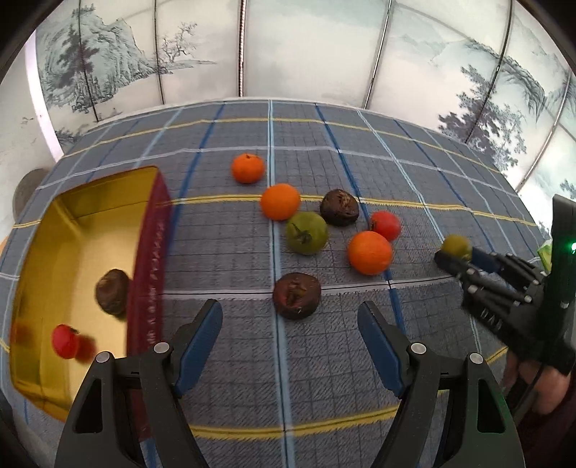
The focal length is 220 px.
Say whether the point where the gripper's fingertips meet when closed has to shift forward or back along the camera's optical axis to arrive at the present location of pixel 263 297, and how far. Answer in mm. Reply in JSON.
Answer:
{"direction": "forward", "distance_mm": 39}

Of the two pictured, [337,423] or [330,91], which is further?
[330,91]

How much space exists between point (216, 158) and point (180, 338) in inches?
10.07

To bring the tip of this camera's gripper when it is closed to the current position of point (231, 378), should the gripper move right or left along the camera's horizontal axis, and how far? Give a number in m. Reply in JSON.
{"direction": "left", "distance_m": 0.040}

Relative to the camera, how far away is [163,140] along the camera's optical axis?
304mm

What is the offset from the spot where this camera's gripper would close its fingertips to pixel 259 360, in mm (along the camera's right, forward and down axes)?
(-21, 10, 48)

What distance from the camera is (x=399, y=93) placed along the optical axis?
639 millimetres

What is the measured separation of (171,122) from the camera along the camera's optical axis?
34.6cm

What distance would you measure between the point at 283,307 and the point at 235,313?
3.8 cm

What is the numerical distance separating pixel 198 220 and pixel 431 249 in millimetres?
255

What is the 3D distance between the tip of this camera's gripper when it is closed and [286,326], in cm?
3.8

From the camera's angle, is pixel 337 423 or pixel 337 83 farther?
pixel 337 83

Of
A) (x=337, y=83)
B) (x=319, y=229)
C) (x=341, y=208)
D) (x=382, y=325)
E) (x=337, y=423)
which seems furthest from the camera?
(x=337, y=83)

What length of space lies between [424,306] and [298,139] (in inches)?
11.40

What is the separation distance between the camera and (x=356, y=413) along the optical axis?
119mm

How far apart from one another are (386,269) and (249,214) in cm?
14.5

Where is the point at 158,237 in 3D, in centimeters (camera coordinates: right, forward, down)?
(-11.2, 16.7, -0.5)

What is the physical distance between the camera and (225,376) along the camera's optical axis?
0.131 meters

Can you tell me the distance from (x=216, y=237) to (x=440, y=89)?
96.8cm

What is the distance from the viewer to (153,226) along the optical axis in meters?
0.157

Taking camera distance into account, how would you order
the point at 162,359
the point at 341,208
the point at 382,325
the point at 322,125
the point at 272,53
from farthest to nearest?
the point at 272,53 > the point at 322,125 > the point at 341,208 > the point at 382,325 > the point at 162,359

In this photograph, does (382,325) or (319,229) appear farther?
(319,229)

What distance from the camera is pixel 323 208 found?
0.214 metres

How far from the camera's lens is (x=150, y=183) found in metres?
0.196

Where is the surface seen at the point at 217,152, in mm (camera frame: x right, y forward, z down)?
(-100, 283, -129)

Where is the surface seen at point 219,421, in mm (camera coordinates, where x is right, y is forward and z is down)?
(-47, 109, 122)

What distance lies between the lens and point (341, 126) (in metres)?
0.371
